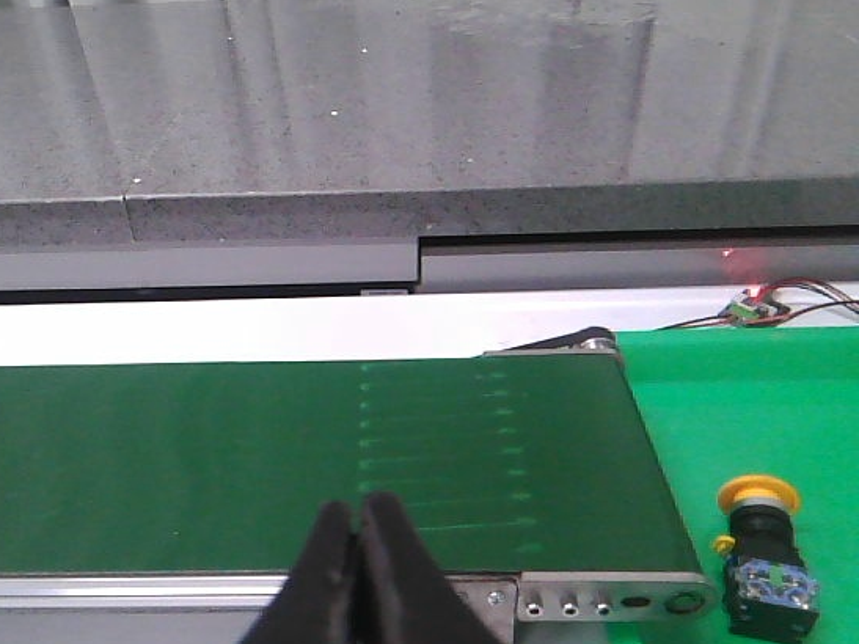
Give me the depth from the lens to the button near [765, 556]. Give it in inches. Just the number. 14.5
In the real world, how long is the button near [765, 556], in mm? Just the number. 82
